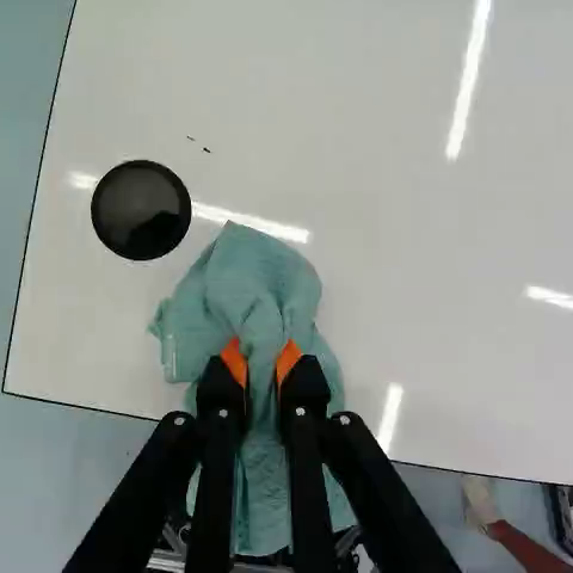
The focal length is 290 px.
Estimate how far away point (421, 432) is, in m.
0.269
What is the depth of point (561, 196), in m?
0.264
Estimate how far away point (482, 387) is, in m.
0.267
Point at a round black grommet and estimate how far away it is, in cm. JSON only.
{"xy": [141, 202], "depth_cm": 25.9}
